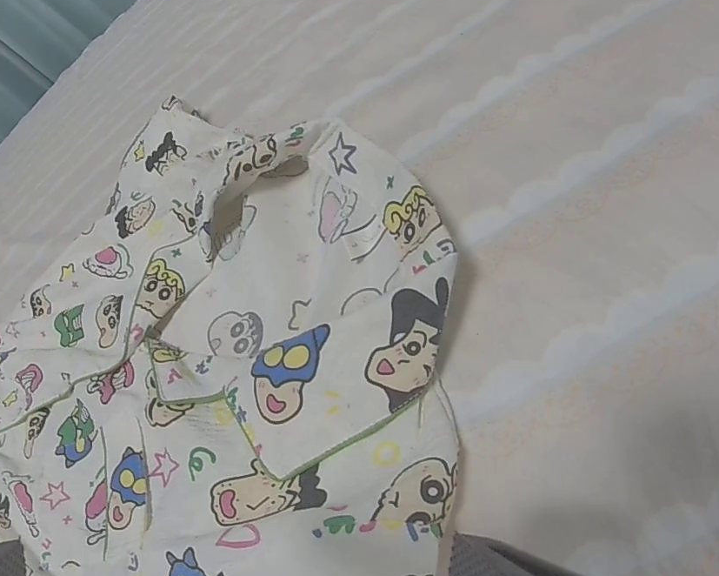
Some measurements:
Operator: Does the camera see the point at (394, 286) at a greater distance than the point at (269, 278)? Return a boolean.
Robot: False
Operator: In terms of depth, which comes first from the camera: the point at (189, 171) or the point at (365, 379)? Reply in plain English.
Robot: The point at (365, 379), by the look of it.
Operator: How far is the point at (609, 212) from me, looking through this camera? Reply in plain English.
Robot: 20.2 cm, roughly.
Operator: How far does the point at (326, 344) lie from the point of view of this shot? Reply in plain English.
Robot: I'd say 19.7 cm.
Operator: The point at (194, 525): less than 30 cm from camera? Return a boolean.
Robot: True
